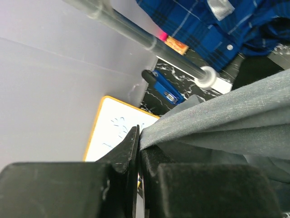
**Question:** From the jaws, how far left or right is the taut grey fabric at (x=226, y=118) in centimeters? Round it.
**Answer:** 4 to the right

